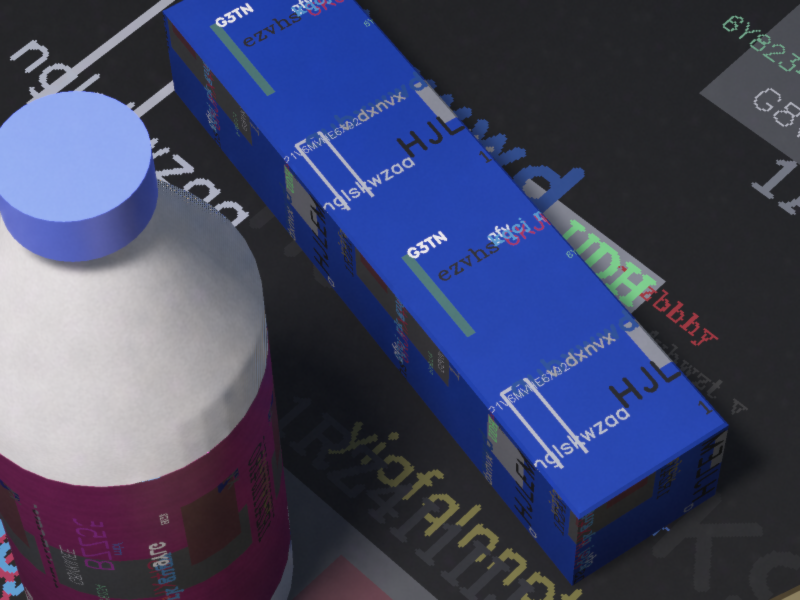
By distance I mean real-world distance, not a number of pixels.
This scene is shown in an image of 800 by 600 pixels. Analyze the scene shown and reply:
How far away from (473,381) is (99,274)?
0.464 ft

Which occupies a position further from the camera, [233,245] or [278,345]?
[278,345]

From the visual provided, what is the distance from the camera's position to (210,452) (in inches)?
19.30

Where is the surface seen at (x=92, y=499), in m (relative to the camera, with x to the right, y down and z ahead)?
(-0.062, 0.041, 0.490)

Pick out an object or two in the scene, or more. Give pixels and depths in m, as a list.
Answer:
- box (452, 272): 0.590 m

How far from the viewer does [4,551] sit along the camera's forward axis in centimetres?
59.1

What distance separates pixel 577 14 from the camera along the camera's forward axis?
680mm

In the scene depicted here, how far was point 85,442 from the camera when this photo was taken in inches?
18.56

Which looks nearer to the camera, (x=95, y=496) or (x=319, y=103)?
(x=95, y=496)

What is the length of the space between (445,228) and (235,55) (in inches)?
3.05

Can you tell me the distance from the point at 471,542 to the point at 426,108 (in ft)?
0.369

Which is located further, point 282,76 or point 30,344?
point 282,76

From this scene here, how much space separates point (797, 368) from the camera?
2.020 ft

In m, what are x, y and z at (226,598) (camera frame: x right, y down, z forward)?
(-0.039, 0.067, 0.544)

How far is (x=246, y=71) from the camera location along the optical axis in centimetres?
62.6

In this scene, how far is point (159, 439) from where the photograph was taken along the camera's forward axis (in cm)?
47.5

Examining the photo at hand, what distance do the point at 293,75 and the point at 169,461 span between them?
0.169m

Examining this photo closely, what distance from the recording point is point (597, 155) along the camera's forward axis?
2.144ft
